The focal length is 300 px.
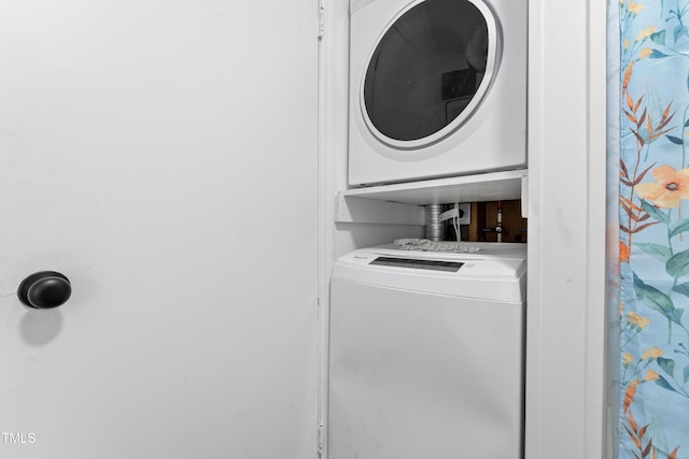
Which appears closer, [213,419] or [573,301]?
[573,301]

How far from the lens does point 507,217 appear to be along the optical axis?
4.35ft

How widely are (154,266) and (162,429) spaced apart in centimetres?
40

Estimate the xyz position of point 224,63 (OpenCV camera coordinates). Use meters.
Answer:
(-0.33, -0.46, 0.85)

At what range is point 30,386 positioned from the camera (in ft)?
1.89

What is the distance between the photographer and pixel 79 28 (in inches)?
24.6

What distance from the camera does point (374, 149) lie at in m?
1.08

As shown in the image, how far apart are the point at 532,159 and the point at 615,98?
0.58 feet

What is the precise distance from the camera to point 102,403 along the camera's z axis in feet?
2.15

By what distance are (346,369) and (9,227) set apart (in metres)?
0.93

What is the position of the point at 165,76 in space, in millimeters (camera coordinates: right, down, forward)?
(-435, -371, 739)

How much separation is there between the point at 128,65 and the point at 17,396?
0.70m

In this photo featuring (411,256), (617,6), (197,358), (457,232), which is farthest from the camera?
(457,232)

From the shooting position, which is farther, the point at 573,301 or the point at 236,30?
the point at 236,30

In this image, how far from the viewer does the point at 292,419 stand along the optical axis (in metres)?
1.03

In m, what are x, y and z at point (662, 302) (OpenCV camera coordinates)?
(0.58, 0.13, 0.56)

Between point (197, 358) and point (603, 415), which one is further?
point (197, 358)

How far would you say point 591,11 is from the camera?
0.61m

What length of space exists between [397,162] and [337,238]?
13.6 inches

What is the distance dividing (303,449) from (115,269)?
0.87 m

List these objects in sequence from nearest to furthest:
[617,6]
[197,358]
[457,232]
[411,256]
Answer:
[617,6] → [197,358] → [411,256] → [457,232]

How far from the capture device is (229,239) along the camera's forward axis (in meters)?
0.86

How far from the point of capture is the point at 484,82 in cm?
82
